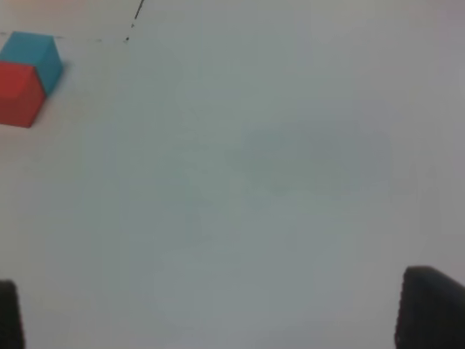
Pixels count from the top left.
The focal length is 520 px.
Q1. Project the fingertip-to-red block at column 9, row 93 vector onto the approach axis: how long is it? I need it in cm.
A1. 33.9

